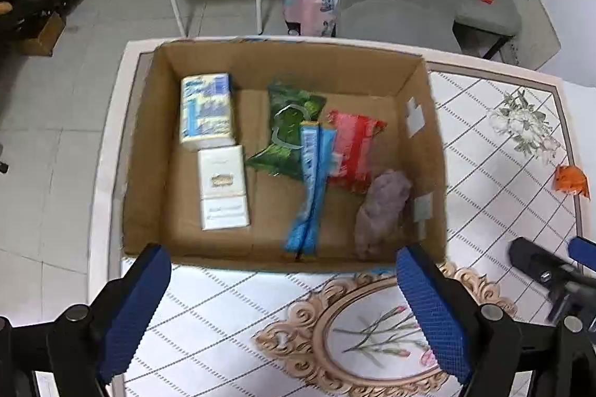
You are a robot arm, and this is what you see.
How far is the flat white packet at (x=223, y=188) from me, looking through this camera in mm? A rough figure will do.
~398 mm.
Actual length of the crumpled lilac cloth at (x=382, y=211), please. Answer in mm. A rough figure will do.
~114 mm.
Tell me the distance between the red snack bag at (x=353, y=148) and the green foil pouch at (x=288, y=127). Answer in mm. A rough figure will do.
~88 mm.
Checking: how far is the green foil pouch at (x=288, y=127) from my camera right now in mm? A rough figure will do.
~394 mm.
How much distance separates the camera from the red snack bag at (x=353, y=148) in mm? A rough figure will do.
~402 mm.
